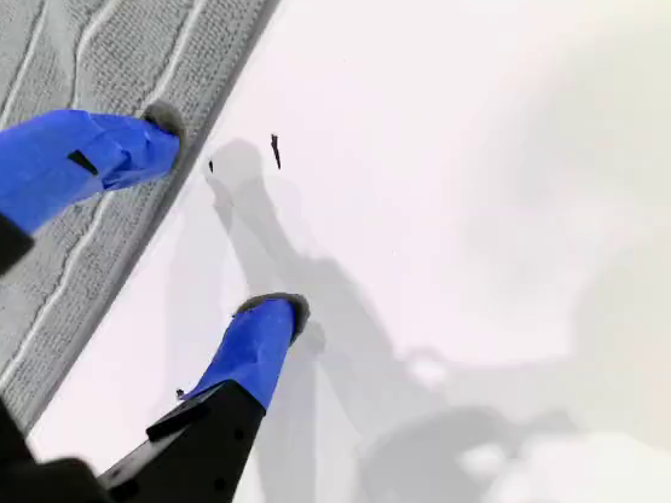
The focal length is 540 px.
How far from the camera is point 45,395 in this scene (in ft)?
0.716

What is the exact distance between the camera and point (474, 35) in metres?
0.133

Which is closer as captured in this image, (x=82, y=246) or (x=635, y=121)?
(x=635, y=121)

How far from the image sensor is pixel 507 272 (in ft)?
0.454

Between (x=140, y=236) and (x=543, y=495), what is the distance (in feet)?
0.472

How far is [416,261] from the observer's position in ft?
0.481

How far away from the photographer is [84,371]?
206 millimetres

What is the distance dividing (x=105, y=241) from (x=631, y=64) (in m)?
0.165

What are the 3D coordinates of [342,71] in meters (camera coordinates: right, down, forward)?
(0.002, -0.048, 0.146)

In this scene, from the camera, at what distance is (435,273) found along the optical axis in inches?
5.72

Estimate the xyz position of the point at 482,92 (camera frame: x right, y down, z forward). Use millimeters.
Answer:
(36, -39, 134)

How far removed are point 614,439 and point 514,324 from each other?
0.116ft

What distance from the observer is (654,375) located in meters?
0.129

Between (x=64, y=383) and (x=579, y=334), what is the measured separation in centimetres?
18.5

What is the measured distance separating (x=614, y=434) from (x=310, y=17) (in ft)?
0.431

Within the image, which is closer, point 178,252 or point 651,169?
point 651,169

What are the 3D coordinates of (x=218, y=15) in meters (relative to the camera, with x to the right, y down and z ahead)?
(-0.034, -0.068, 0.156)

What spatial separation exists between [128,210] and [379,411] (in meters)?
0.105

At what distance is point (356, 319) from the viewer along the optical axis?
0.156 metres

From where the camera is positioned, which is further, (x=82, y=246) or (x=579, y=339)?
(x=82, y=246)

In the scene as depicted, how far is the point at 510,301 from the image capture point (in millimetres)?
139
